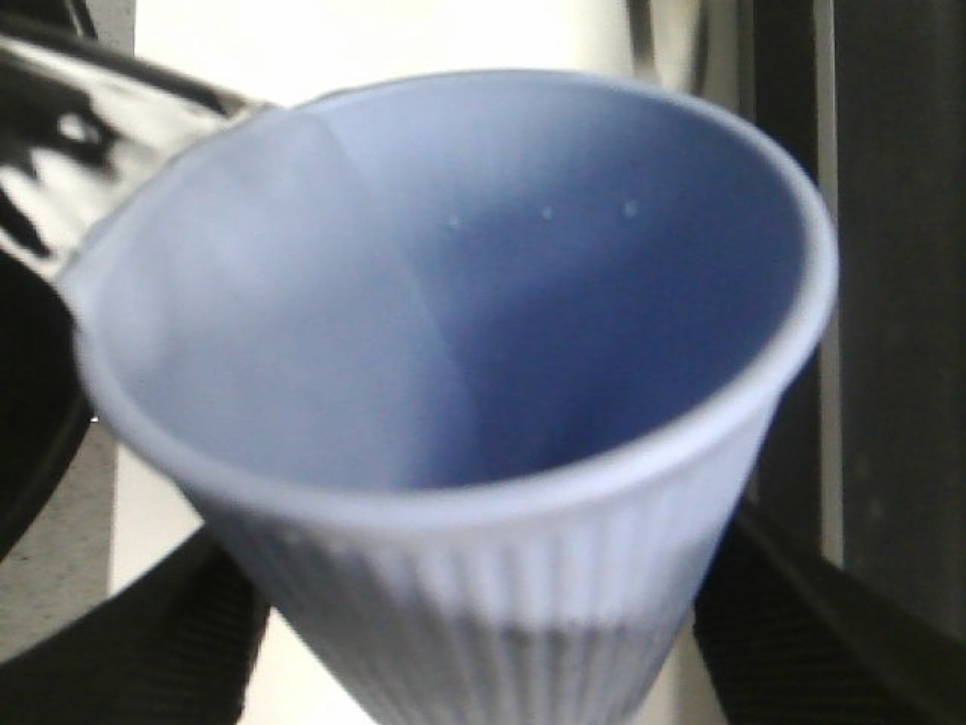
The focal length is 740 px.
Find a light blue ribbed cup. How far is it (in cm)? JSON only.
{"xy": [458, 340], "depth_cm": 13.7}
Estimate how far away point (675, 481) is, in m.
0.063
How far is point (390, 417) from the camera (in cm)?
13.4
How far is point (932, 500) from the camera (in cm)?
30.6
